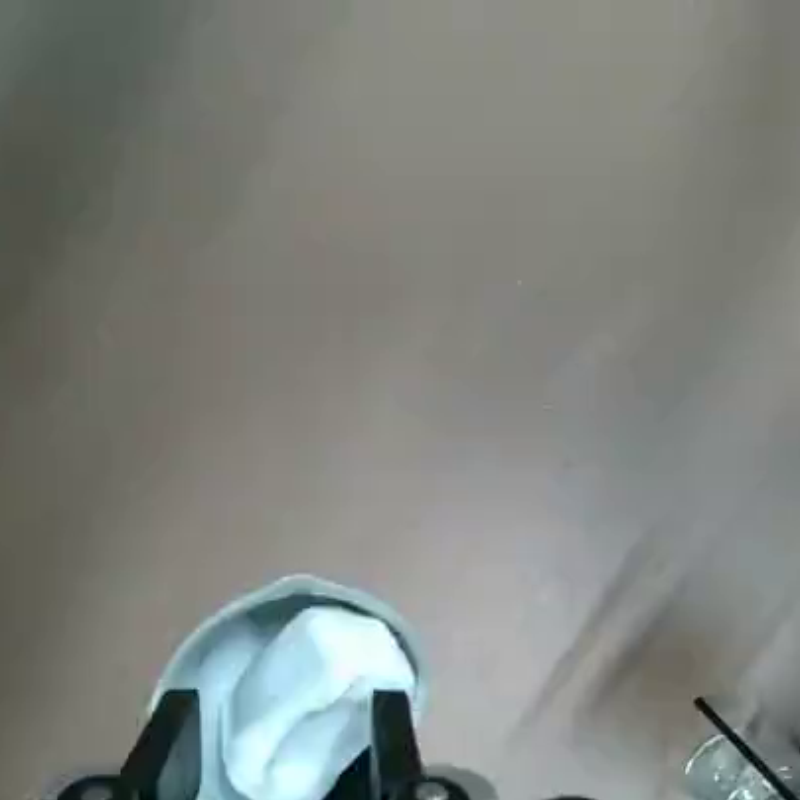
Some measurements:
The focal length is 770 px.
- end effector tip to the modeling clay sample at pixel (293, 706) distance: 0.3 inches
